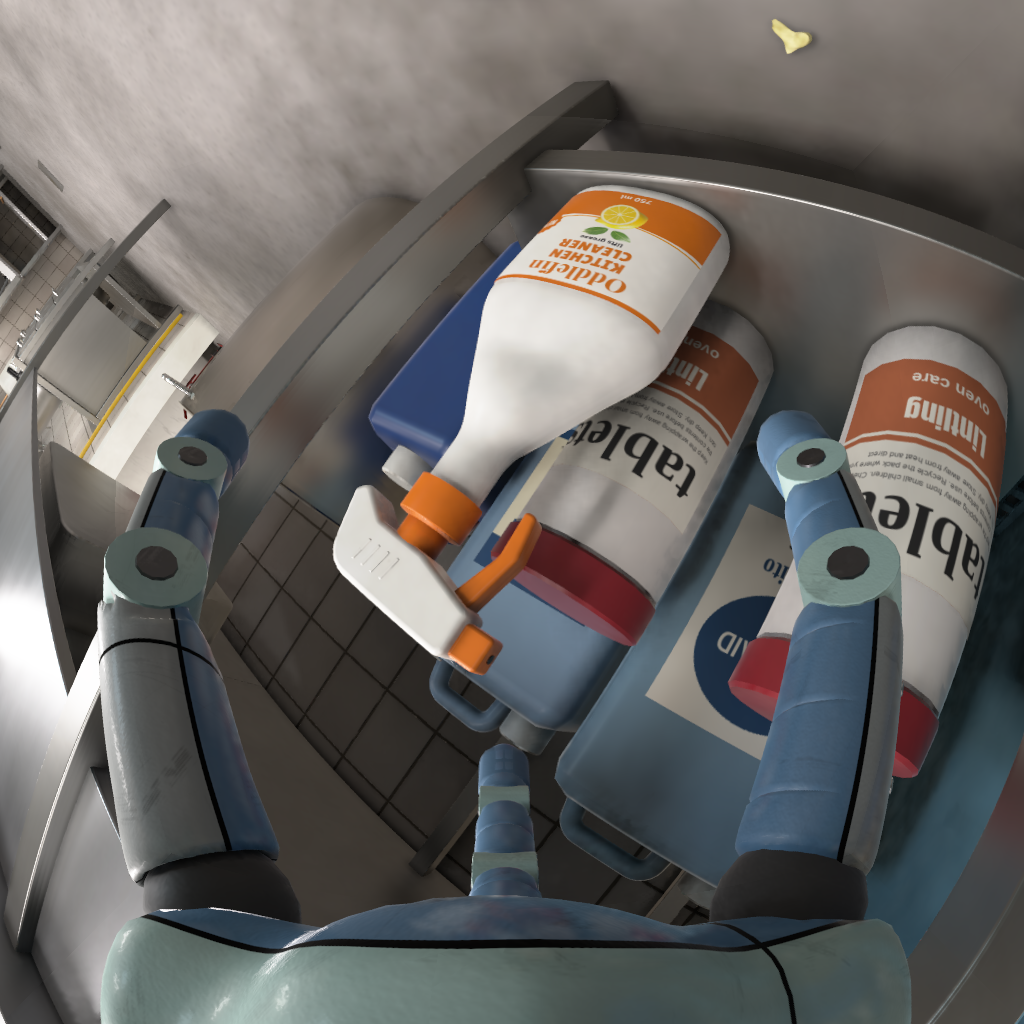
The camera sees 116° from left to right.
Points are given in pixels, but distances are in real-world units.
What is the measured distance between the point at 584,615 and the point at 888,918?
0.391m

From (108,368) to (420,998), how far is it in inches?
131.23

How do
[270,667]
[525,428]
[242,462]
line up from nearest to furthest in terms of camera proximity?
1. [242,462]
2. [525,428]
3. [270,667]

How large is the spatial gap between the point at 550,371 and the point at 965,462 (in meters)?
0.198

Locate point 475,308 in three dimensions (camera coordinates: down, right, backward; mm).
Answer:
(-211, -38, -494)

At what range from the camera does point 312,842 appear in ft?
2.023

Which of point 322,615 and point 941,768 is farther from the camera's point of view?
point 322,615

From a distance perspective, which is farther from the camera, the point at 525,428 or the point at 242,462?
the point at 525,428

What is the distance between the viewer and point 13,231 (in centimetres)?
250.6

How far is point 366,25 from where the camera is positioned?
0.326 meters

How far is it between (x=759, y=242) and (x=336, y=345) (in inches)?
9.43

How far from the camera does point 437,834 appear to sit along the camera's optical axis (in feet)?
2.394

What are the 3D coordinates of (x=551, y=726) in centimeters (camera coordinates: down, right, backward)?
(16.4, 3.0, -36.3)

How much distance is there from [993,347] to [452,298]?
22.05 inches

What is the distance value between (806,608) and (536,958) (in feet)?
0.214

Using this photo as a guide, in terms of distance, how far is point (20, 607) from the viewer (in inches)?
12.28

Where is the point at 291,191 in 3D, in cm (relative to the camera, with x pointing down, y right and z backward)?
(-56.5, -38.9, -70.7)

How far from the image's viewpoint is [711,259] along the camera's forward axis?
0.755ft

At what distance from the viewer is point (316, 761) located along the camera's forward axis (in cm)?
89.1

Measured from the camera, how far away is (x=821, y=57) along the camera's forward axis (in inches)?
7.31

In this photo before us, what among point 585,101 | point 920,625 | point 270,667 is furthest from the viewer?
point 270,667

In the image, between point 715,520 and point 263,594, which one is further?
point 263,594

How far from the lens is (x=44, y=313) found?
1846mm
